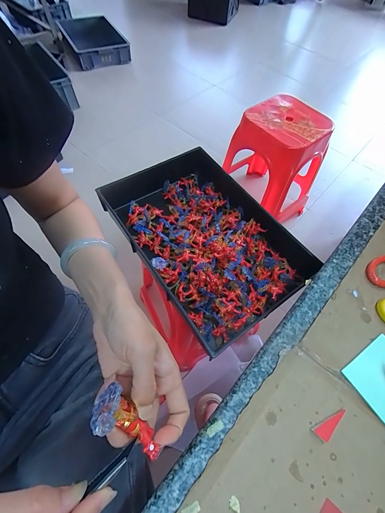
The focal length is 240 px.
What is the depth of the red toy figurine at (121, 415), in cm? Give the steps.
Endpoints: (101, 387), (154, 460)
Real span: about 6.5 cm
Span in pixels = sqrt((154 - 101)^2 + (460 - 387)^2) = 90 px
Distance from the camera = focal length * real span / span in pixels = 240 * 6.5 / 90 = 17.3 cm
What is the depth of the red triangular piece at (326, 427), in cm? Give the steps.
Endpoints: (313, 432), (345, 410)
Real span: about 3.9 cm
Span in pixels = sqrt((345 - 313)^2 + (432 - 410)^2) = 39 px
Distance from the camera = focal length * real span / span in pixels = 240 * 3.9 / 39 = 24.0 cm
